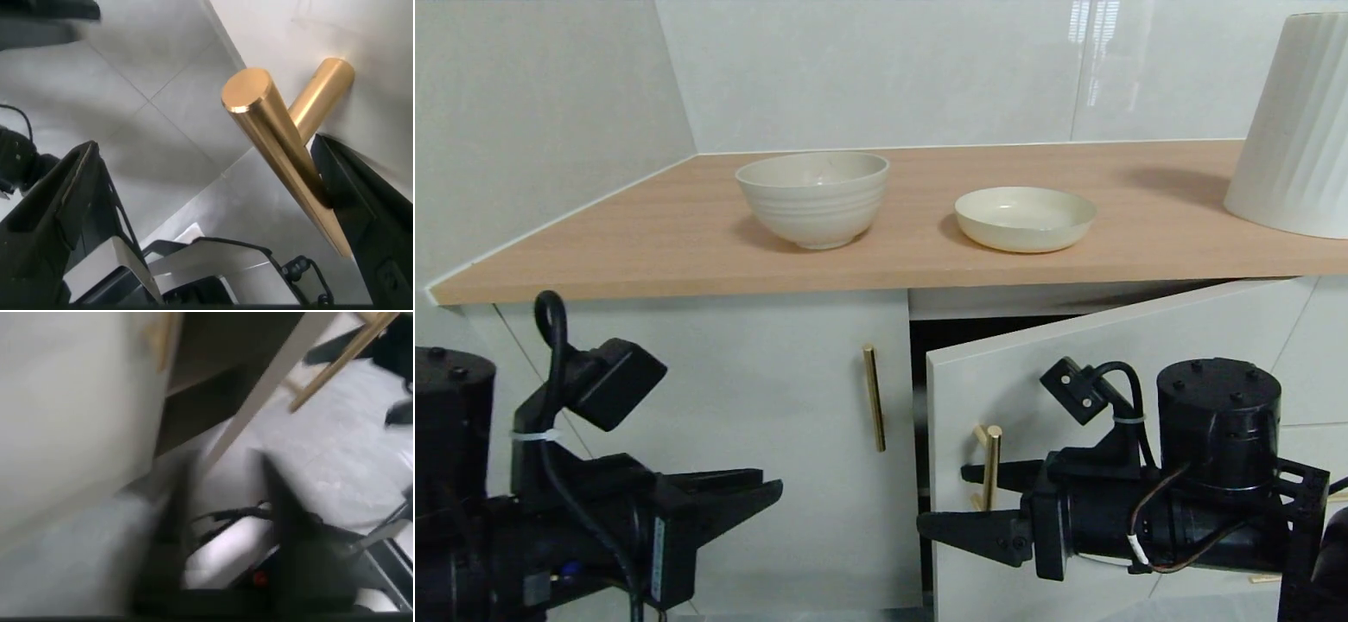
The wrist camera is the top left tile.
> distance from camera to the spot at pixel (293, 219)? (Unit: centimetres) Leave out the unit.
73.2
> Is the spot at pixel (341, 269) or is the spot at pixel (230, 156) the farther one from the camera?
spot at pixel (230, 156)
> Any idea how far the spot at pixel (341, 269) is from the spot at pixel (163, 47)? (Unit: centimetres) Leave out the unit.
60.5
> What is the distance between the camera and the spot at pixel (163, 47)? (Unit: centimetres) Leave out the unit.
56.9
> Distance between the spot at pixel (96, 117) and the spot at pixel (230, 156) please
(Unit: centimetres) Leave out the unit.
40.8
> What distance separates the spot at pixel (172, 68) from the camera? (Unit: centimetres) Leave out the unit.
60.9
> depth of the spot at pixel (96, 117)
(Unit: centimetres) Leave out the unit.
63.4
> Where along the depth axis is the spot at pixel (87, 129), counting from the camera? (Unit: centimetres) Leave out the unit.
64.6
